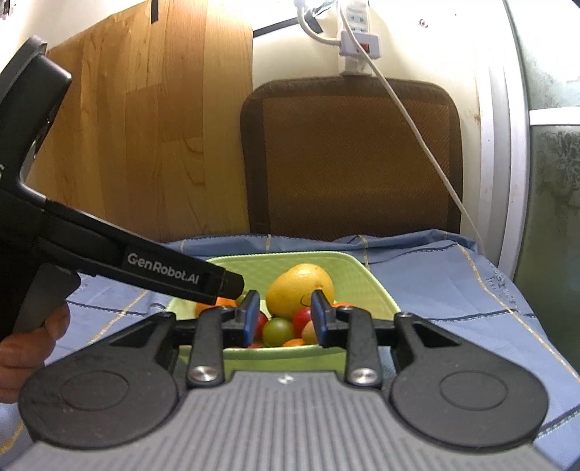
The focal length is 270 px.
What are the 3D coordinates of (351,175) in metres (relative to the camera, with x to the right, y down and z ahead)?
(0.108, -0.092, 0.427)

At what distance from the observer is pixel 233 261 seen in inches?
12.22

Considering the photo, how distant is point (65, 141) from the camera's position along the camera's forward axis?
471 mm

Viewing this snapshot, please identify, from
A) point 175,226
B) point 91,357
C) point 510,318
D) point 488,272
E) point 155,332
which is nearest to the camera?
point 91,357

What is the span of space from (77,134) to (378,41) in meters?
0.655

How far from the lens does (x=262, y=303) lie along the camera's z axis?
11.96 inches

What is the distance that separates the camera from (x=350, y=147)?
41.2cm

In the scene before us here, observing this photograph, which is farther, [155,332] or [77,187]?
[77,187]

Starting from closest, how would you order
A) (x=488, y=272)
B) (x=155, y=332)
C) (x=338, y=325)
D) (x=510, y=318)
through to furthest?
(x=155, y=332) < (x=338, y=325) < (x=510, y=318) < (x=488, y=272)

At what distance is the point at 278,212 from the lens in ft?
1.507

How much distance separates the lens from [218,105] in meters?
0.427

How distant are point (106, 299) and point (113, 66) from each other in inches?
19.17

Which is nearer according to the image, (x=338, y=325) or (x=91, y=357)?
(x=91, y=357)

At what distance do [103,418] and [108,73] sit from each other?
2.140 feet

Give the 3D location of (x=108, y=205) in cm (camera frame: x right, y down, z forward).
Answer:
(-38.9, -5.9, 50.2)

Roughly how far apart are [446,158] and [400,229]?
0.155 m

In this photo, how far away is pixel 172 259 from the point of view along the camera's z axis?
0.104m

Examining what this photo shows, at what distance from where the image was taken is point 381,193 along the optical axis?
43.1 cm

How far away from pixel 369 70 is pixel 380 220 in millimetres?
257

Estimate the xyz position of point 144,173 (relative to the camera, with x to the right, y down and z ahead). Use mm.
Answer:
(-278, -116, 472)

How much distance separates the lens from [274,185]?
447 millimetres

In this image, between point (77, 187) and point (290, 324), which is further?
point (77, 187)

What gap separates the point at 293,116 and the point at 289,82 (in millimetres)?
60
